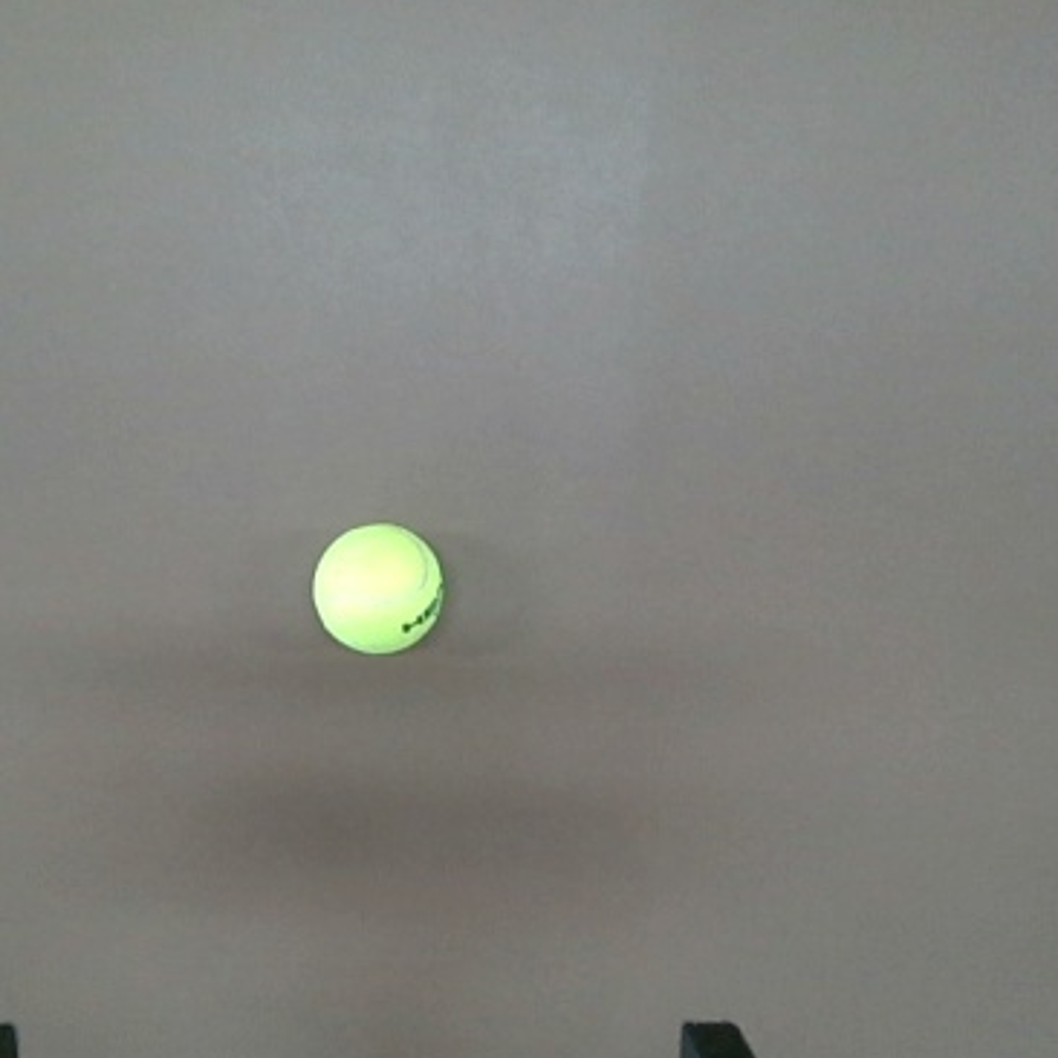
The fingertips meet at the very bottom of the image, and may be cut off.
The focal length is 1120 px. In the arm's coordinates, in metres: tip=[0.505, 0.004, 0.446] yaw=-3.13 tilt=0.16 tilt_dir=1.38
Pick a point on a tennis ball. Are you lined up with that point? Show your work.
Tennis ball: pixel (383, 588)
Where the gripper would land: (430, 548)
Offset right in the picture ≈ -0.023 m
Offset up in the picture ≈ -0.015 m
Picture right, in the arm's axes = (cos(yaw), sin(yaw)) = (cos(-3.13), sin(-3.13)) = (-1.000, -0.012)
Picture up, in the arm's axes = (-sin(yaw), cos(yaw)) = (0.012, -1.000)
Move = offset right · picture right + offset up · picture up = -0.023 · (-1.000, -0.012) + (-0.015) · (0.012, -1.000) = (0.023, 0.015) m
Target = tip + move = (0.505, 0.004) + (0.023, 0.015) = (0.528, 0.019) m
Distance to move = √(0.023² + 0.015²) = 0.027 m
Lined up (within 0.02 m)? 0.027 ≥ 0.02, so no
